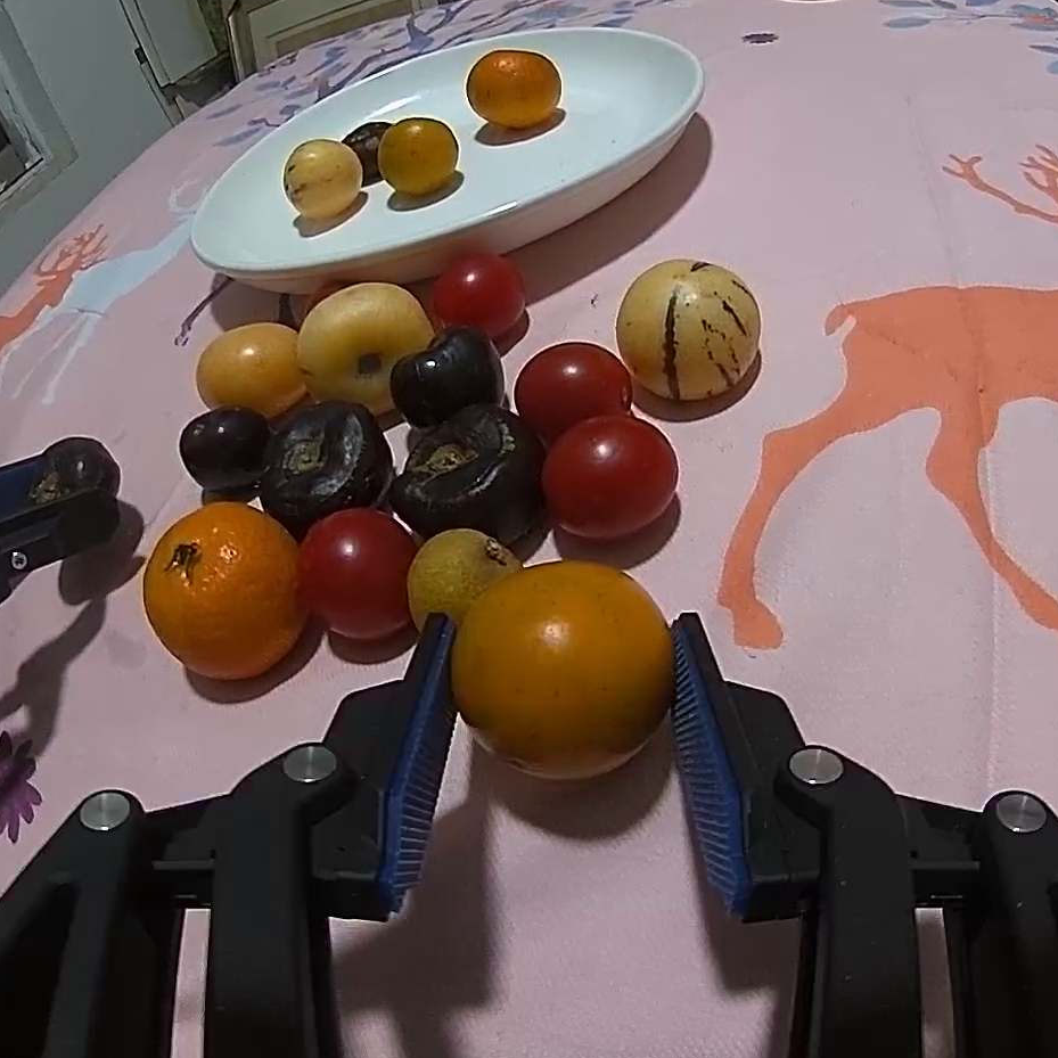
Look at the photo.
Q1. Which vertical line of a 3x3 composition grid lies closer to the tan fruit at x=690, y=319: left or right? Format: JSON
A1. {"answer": "right"}

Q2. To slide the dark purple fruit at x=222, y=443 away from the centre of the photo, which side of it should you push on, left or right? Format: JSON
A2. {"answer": "right"}

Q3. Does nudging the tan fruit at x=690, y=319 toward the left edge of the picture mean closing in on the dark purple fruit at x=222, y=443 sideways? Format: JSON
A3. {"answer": "yes"}

